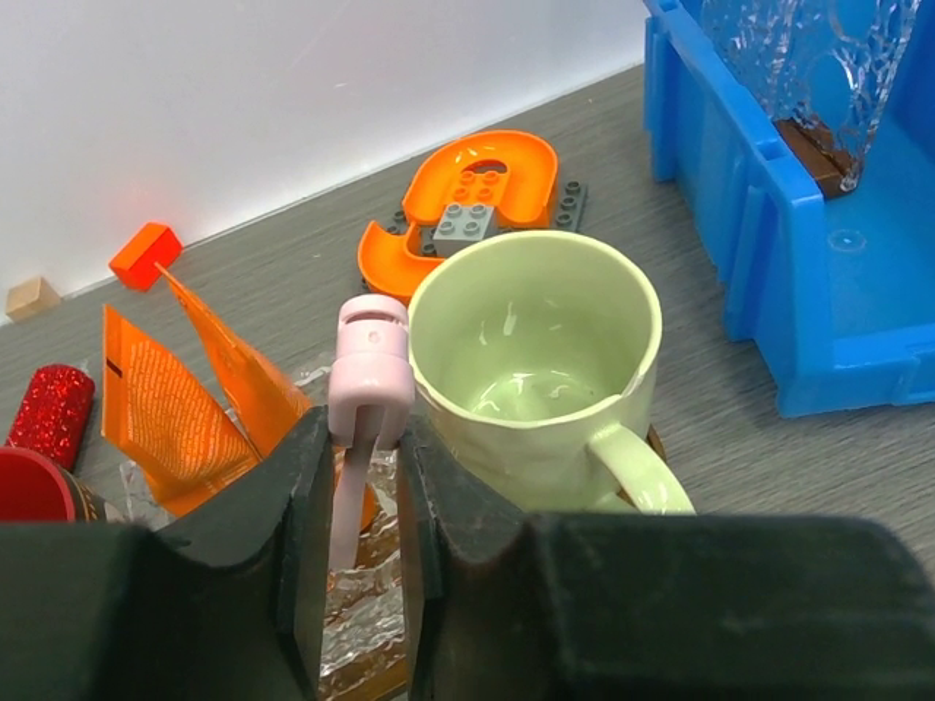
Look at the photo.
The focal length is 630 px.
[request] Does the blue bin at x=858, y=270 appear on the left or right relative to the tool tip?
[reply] right
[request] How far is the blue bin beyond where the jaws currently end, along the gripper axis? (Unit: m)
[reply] 0.156
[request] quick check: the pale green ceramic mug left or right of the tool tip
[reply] right
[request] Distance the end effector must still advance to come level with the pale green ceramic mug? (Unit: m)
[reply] 0.100
